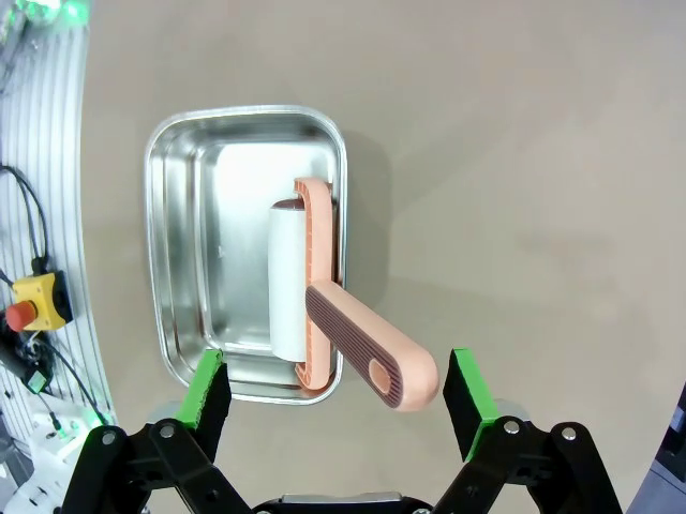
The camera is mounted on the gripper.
The roller @ x=287, y=281 lies at roughly 0.237 m from the camera.
The range from the camera to the point at x=399, y=102 is 0.252 m.
The camera sees the point at x=657, y=254 at a depth of 0.254 m.
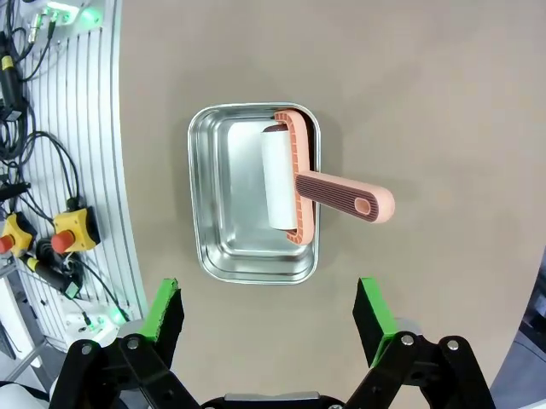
The salmon handle @ x=343, y=195 lies at roughly 0.220 m from the camera.
The range from the camera to the steel tin @ x=223, y=200 is 0.357 m.
The camera sees the point at x=531, y=313 at a depth of 1.240 m.
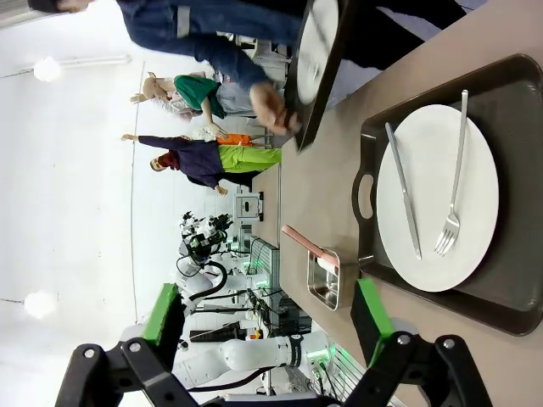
The tray @ x=509, y=110 lies at roughly 0.268 m from the camera.
The range from the camera to the point at x=361, y=240 is 0.571 m.
The camera sees the point at x=535, y=153 at a depth of 0.238 m.
